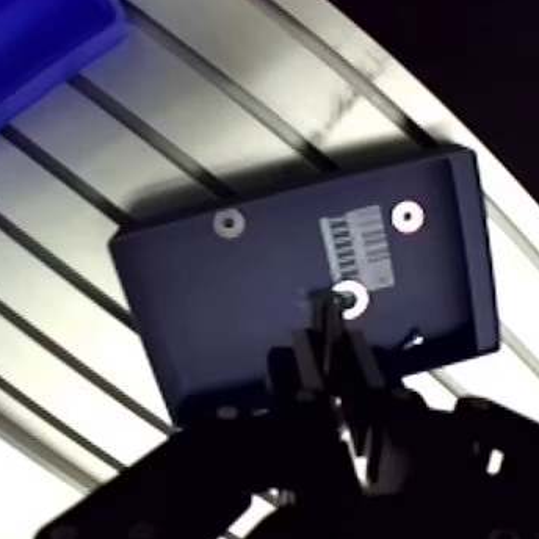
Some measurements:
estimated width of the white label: 0.037 meters
